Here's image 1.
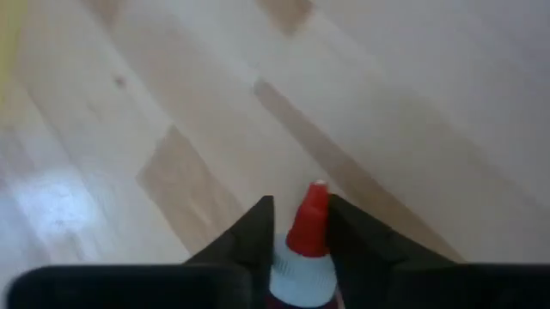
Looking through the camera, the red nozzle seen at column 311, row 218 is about 9.4 cm away.
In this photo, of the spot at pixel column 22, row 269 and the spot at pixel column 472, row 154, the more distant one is the spot at pixel column 22, row 269.
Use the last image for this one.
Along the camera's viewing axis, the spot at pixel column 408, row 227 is 10.3 cm out.
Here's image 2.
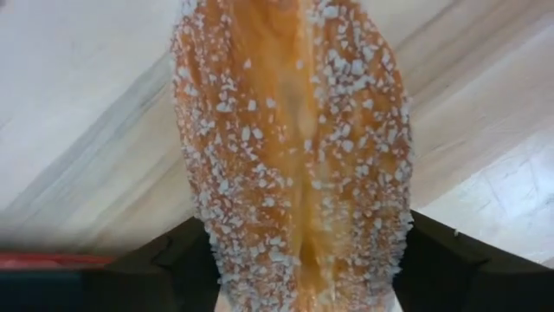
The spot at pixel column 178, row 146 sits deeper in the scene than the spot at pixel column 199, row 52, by 5.5 cm.
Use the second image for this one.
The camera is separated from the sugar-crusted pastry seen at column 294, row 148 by 6.8 cm.
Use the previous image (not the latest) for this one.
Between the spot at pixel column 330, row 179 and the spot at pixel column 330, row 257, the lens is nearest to the spot at pixel column 330, row 257.
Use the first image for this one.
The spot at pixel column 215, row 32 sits 13.2 cm from the camera.
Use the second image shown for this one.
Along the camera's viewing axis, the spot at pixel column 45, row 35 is 10.1 cm out.
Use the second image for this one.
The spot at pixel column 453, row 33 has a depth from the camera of 11.5 cm.
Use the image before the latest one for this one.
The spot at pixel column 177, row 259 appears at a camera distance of 15.8 cm.
